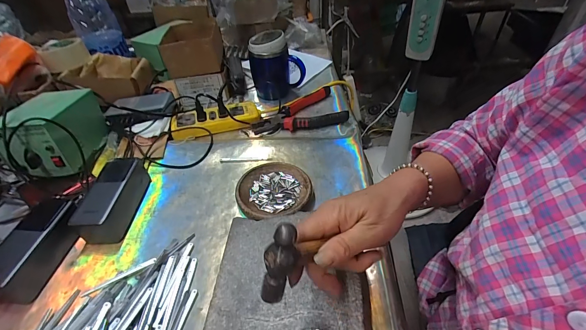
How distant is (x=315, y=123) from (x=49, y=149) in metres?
0.447

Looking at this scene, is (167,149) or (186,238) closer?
(186,238)

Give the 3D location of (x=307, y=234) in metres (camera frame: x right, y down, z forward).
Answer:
(0.013, 0.061, 0.259)

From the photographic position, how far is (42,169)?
0.472 metres

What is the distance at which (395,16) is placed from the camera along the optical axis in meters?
2.032

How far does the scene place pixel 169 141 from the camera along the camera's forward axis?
57.3cm

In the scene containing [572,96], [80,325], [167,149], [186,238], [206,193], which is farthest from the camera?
[167,149]

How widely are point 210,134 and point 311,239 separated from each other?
391 millimetres

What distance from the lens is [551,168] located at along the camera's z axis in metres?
0.232

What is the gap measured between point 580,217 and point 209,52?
58.2 cm

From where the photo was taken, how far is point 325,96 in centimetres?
67.1

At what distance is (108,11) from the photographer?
69.7 centimetres

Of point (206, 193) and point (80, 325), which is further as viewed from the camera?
point (206, 193)

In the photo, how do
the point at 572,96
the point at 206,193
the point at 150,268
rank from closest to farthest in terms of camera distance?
the point at 572,96
the point at 150,268
the point at 206,193

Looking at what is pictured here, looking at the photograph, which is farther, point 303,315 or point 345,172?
point 345,172

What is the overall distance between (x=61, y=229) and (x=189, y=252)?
17.8 centimetres

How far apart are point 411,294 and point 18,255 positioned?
0.495m

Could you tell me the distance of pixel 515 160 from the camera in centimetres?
26.9

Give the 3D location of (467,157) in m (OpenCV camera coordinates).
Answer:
(0.205, -0.008, 0.350)

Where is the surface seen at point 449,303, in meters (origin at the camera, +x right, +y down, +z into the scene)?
(0.200, 0.176, 0.380)

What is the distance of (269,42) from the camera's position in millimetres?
601

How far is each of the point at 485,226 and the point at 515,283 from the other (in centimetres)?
5.0

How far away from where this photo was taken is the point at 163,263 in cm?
39.0
